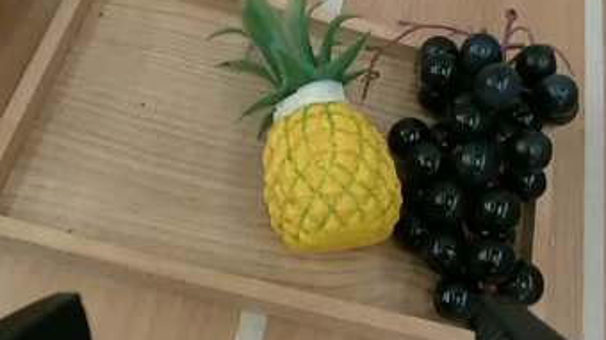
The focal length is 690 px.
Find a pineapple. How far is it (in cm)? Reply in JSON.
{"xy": [330, 171], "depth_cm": 28.3}
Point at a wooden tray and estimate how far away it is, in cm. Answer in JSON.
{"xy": [120, 166], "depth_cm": 32.6}
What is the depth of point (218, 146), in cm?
34.1
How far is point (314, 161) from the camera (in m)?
0.286
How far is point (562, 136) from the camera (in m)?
0.393
